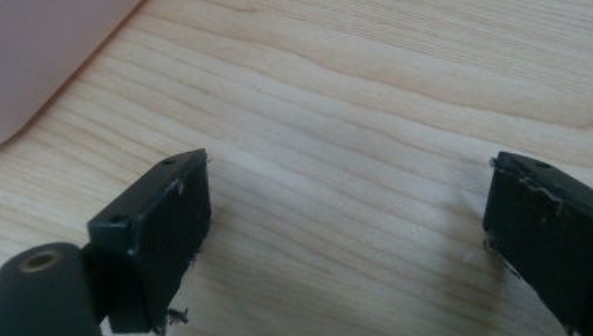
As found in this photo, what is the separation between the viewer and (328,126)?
5.68 inches

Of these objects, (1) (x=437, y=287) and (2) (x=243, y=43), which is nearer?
(1) (x=437, y=287)

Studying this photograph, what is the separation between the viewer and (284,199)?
0.452 ft

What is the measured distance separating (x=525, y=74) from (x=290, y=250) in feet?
0.40

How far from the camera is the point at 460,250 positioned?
0.13 meters

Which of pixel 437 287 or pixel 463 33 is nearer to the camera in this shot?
pixel 437 287

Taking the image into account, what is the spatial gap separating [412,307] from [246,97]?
4.11 inches

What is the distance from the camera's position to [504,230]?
91 millimetres

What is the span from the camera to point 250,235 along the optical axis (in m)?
0.14

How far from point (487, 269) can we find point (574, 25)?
117 millimetres

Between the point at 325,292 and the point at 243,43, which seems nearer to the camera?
the point at 325,292

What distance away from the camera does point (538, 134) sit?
135 mm

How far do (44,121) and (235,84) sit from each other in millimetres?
88

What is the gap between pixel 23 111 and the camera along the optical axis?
0.509ft

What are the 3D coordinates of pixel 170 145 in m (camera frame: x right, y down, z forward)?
(-0.053, -0.009, 0.151)

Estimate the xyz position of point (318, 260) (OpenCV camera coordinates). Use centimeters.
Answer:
(0.8, 3.4, 13.0)

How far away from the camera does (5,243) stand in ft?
0.48

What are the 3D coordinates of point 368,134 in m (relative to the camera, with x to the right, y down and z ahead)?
(0.029, -0.014, 0.141)

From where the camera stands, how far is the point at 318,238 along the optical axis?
0.434 feet

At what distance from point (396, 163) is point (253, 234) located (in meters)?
0.06

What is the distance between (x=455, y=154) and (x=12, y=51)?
0.583ft
